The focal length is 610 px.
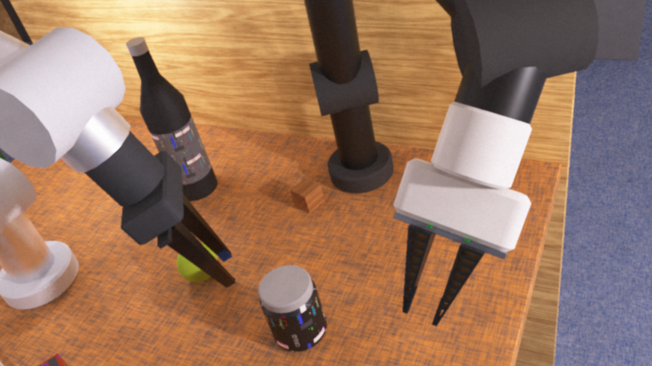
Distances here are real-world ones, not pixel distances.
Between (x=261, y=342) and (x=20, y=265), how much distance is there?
41.0cm

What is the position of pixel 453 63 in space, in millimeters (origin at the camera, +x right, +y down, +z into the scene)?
(199, -187, 954)

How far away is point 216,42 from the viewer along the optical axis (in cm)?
113.1

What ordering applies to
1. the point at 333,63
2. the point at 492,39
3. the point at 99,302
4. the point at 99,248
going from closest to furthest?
the point at 492,39, the point at 333,63, the point at 99,302, the point at 99,248

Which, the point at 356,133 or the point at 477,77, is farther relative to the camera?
the point at 356,133

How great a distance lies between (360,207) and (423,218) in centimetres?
47.3

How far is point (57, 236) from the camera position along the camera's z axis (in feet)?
3.618

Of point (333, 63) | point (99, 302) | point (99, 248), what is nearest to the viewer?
point (333, 63)

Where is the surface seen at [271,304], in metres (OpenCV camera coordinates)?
(-0.067, 0.150, 0.756)

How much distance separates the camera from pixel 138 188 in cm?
63.0

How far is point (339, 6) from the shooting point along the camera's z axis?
0.810 m

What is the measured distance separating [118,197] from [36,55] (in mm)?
160

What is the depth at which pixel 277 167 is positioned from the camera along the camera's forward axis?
1.134 meters

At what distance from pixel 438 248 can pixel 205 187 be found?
0.438 m

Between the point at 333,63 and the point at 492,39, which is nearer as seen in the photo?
the point at 492,39

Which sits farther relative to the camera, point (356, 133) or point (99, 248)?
point (99, 248)

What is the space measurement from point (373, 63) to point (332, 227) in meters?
0.281

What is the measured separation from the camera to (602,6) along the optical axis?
2206 millimetres

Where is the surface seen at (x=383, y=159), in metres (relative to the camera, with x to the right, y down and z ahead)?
(0.097, -0.041, 1.036)

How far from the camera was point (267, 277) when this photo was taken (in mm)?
793

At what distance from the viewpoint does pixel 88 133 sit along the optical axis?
581mm

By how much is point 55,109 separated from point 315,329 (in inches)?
16.79

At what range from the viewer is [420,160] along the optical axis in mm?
539
